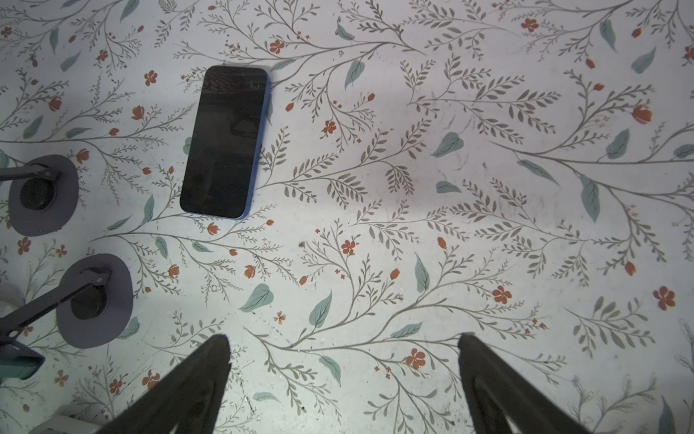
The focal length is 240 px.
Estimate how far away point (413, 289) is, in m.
0.217
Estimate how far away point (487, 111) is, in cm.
23.3
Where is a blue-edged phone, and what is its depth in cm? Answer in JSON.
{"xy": [235, 94], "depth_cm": 24.8}
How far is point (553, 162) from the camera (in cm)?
22.2
